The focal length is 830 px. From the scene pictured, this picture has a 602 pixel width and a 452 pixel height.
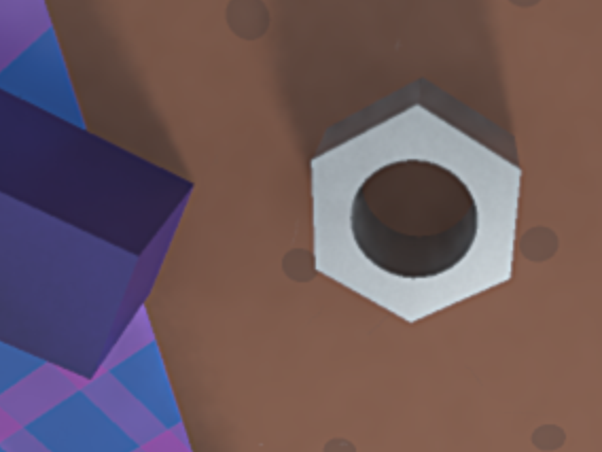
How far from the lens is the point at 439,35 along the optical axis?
0.16 metres

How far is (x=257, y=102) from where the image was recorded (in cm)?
17.7

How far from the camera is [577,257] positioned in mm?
177

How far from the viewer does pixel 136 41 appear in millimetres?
176

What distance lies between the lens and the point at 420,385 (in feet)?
0.65

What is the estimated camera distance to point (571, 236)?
0.576ft

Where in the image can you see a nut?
[397, 255]

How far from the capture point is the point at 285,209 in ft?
0.61
